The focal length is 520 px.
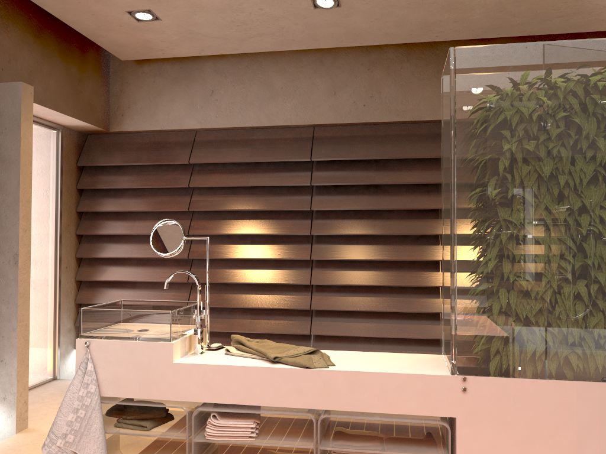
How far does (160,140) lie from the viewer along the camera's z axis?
171 inches

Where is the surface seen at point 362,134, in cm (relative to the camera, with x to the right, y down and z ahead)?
(46, -71, 404)

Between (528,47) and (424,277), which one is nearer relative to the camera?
(528,47)

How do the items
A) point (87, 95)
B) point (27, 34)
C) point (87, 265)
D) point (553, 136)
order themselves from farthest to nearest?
point (87, 265), point (87, 95), point (27, 34), point (553, 136)

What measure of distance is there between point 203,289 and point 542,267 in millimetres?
2881

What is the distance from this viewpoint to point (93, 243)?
4.36m

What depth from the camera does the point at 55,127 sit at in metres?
4.08

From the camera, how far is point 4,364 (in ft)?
9.76

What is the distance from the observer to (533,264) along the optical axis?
1.86 metres

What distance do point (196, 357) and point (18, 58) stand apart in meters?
2.41

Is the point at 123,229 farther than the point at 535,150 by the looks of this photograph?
Yes

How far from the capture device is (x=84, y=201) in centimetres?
437

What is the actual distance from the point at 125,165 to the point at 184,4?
5.52 ft

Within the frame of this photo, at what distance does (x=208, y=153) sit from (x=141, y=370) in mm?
2383

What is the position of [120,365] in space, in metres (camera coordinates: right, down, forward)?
(-0.74, 0.56, 2.13)

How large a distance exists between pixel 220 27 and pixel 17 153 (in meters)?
1.49

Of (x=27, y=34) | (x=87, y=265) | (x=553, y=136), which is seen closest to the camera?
(x=553, y=136)

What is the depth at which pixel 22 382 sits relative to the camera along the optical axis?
3.00 meters

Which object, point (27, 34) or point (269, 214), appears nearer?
point (27, 34)

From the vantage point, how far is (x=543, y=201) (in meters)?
1.86

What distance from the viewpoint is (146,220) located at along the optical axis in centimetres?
429

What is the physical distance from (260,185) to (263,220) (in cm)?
27

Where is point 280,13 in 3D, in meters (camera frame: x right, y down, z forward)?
(-0.14, -1.32, 3.25)
